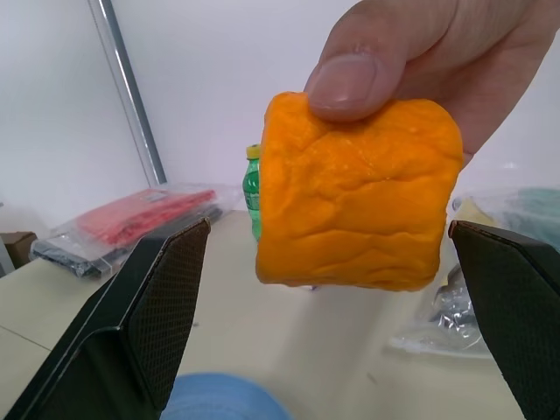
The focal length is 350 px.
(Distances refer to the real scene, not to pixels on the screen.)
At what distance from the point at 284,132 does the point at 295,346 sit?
309 mm

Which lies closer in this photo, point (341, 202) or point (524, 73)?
point (341, 202)

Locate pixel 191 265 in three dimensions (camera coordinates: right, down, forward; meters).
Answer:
(-0.021, 0.014, 0.087)

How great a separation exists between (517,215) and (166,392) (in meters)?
0.42

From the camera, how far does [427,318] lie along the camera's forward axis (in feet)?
1.17

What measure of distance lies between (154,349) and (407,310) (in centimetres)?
36.0

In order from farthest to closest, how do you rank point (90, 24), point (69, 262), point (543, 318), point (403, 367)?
point (90, 24), point (69, 262), point (403, 367), point (543, 318)

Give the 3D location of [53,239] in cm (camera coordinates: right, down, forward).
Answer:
(-42.8, 5.8, 66.1)

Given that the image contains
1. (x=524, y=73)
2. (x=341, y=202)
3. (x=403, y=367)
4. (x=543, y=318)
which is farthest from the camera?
(x=403, y=367)

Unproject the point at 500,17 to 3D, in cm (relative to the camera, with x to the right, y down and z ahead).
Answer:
(7.1, -6.1, 10.8)

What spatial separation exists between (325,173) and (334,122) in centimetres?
1.4

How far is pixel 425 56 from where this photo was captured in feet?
0.35

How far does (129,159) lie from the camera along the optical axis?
0.89m

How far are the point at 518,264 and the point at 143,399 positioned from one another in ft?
0.27

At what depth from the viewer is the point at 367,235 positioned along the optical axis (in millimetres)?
94

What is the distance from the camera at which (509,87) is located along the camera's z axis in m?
0.13

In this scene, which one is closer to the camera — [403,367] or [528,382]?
[528,382]

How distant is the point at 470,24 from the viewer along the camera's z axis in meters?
0.10

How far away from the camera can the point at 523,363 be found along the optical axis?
72 mm

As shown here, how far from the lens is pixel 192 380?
31.4 centimetres

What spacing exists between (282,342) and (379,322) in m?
0.10

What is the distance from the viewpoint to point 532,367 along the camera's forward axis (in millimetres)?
69
